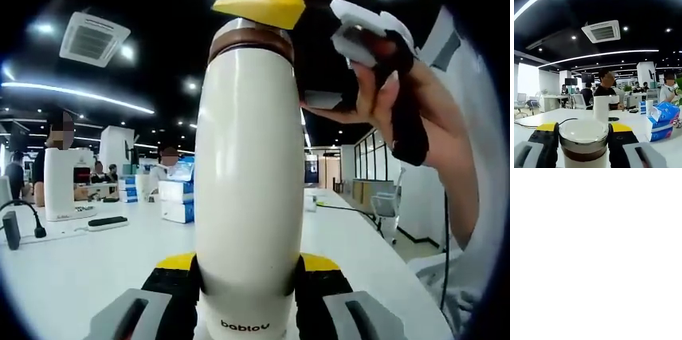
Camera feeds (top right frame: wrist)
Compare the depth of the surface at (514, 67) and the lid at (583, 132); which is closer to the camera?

lid at (583, 132)

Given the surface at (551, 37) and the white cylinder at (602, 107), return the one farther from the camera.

surface at (551, 37)

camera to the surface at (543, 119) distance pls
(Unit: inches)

25.2

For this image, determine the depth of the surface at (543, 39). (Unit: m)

2.666

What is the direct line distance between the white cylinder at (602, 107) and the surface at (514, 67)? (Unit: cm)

527.2

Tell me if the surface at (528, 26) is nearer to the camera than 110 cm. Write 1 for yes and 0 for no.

0

